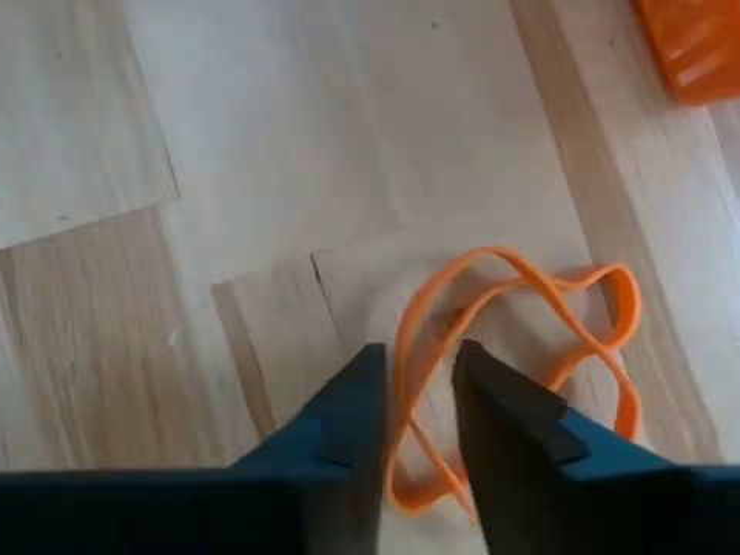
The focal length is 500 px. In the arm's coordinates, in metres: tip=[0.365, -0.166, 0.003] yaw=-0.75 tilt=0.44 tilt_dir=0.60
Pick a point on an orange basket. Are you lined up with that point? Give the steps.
Orange basket: pixel (737, 47)
Going straight down, the gripper lands at: (420, 358)
Offset right in the image ≈ 0.061 m
Offset up in the image ≈ 0.065 m
Image right, in the arm's axes = (cos(yaw), sin(yaw)) = (cos(-0.75), sin(-0.75)) = (0.732, -0.682)
Image up, in the arm's axes = (-sin(yaw), cos(yaw)) = (0.682, 0.732)
Move = offset right × image right + offset up × image up = 0.061 × (0.732, -0.682) + 0.065 × (0.682, 0.732) = (0.089, 0.006) m
New position = tip + move = (0.365, -0.166) + (0.089, 0.006) = (0.454, -0.160) m
Length of the move = √(0.089² + 0.006²) = 0.089 m
Lined up (within 0.02 m)? 0.089 ≥ 0.02, so no
